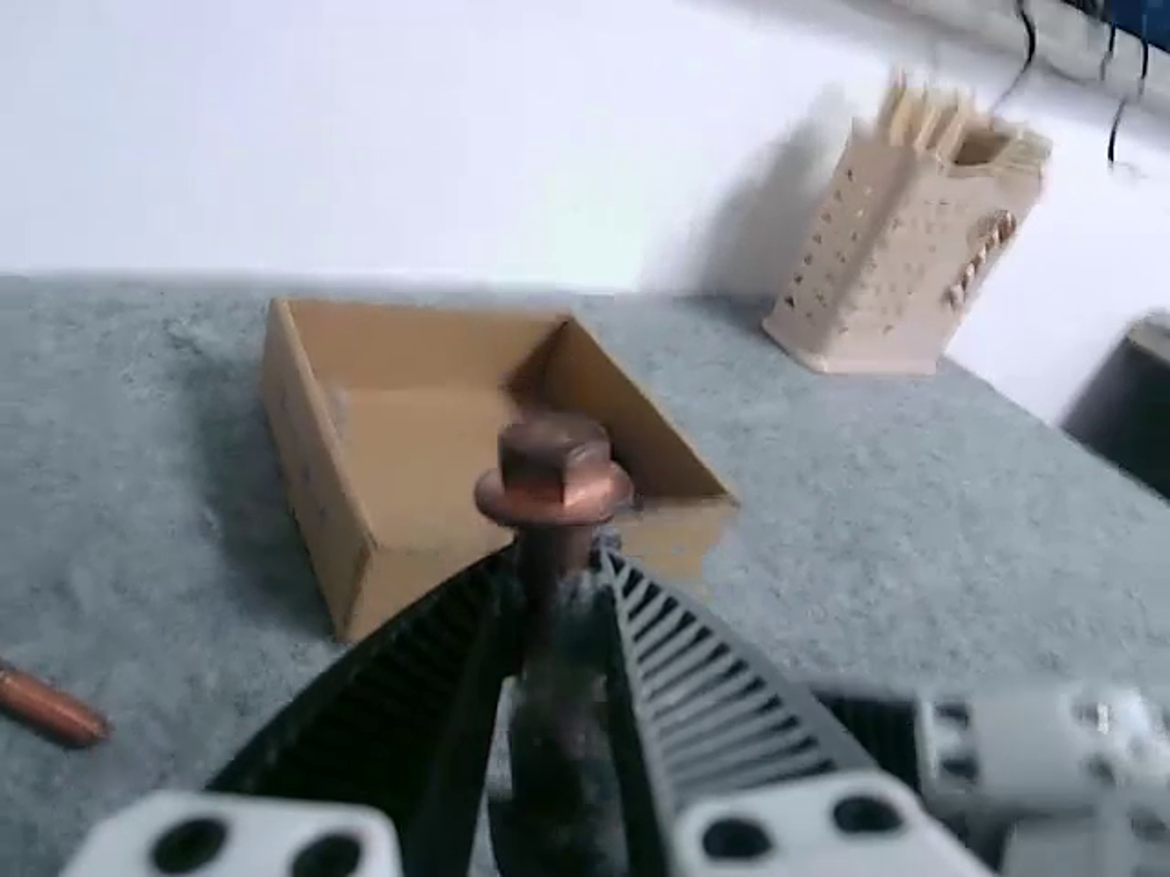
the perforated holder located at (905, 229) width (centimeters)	13
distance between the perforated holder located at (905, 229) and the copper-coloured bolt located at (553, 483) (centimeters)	49
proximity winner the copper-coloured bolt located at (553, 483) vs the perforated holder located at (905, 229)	copper-coloured bolt
